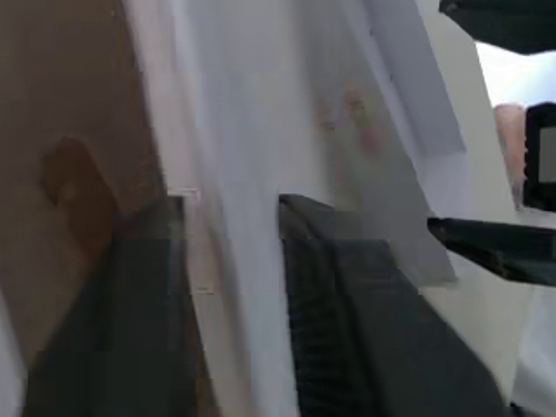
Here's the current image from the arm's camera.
[request] Please determine how far apart the spot at (419,110) and the spot at (11,159) are. Report lengths in m. Tell me briefly.
[reply] Measured in 3D, the distance from the spot at (419,110) to the spot at (11,159) is 0.317 m.
[request] How much distance separates the camera from the spot at (84,182) in m? Tell me briefly.
[reply] The z-distance from the camera to the spot at (84,182) is 0.136 m.
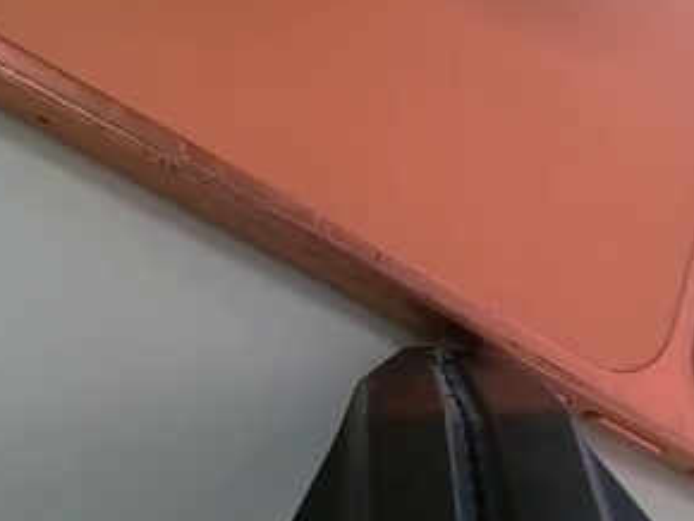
[request] Please determine how far apart the spot at (427,350) and the spot at (680,25) are. Report lengths in m. Tell me briefly.
[reply] Measured in 3D, the distance from the spot at (427,350) to the spot at (680,25) is 0.060 m.
[request] How much distance separates the camera from the spot at (680,25) in m? Tell me briefly.
[reply] The z-distance from the camera to the spot at (680,25) is 0.122 m.
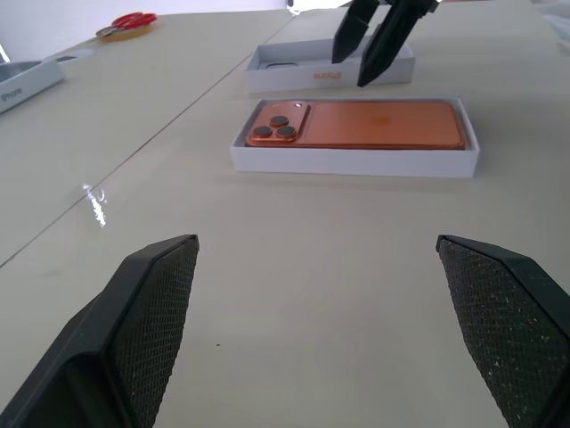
[request] Please determine how far apart the spot at (360,180) and the spot at (114,33) are. Report lengths in m. Tell me briefly.
[reply] Measured in 3D, the distance from the spot at (360,180) to the spot at (114,33) is 0.685 m.
[request] How much distance separates the camera from the spot at (303,59) in m? Tell me briefly.
[reply] The z-distance from the camera to the spot at (303,59) is 0.424 m.
